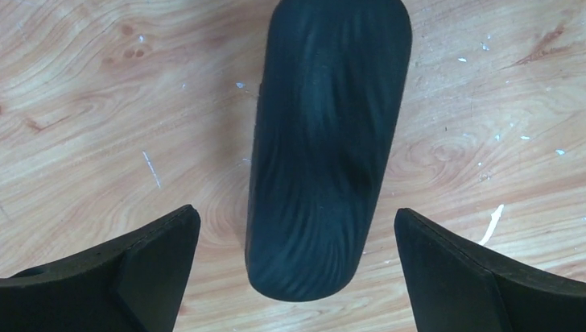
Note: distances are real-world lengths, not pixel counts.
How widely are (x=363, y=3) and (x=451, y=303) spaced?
0.10m

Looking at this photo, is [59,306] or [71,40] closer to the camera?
[59,306]

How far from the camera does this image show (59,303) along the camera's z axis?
0.06 m

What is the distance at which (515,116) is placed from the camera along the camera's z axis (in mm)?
170

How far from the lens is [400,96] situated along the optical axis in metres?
0.15

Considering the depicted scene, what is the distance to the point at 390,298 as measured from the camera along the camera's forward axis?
0.22 metres

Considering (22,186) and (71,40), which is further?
(22,186)

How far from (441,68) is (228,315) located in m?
0.20

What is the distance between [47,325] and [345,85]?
11.4cm

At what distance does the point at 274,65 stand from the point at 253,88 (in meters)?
0.04

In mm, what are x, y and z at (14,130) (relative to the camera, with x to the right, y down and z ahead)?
(-152, -20, 191)

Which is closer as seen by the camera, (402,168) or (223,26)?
(223,26)

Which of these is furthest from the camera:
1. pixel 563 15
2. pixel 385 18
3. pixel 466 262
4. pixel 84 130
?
pixel 84 130

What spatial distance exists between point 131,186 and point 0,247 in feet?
0.35

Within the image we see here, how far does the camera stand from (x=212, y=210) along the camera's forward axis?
0.20 m

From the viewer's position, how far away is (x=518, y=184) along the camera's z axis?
0.606 ft

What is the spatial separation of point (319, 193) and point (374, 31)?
0.228 feet

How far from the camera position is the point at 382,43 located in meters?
0.13

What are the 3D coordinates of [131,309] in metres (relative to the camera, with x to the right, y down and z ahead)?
(-0.042, 0.037, 0.090)

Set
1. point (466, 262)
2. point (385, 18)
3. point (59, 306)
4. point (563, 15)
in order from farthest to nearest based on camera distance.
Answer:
point (563, 15) → point (385, 18) → point (466, 262) → point (59, 306)

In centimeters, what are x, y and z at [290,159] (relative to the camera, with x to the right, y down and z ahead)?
(-0.1, -0.3, 14.7)

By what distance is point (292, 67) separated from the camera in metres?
0.13

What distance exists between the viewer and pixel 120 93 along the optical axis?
17.8 cm
